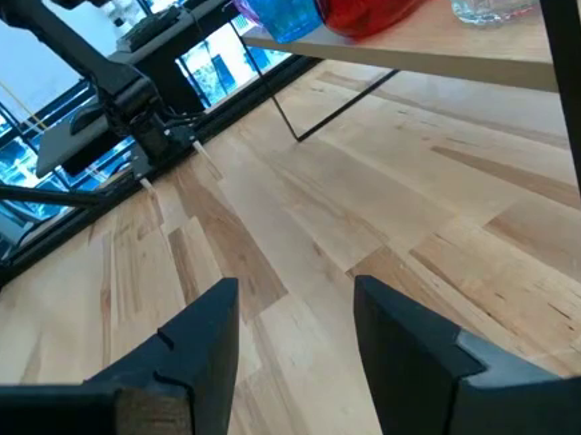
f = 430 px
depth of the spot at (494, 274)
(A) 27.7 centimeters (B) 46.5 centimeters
A
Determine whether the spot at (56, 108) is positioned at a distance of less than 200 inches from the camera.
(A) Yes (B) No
A
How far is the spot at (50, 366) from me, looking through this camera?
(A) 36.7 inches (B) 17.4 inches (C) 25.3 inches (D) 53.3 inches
B
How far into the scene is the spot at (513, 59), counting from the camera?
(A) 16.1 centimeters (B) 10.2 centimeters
A
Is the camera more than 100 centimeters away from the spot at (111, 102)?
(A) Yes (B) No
B
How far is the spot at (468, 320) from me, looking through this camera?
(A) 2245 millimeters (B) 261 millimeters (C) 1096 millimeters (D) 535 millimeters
B
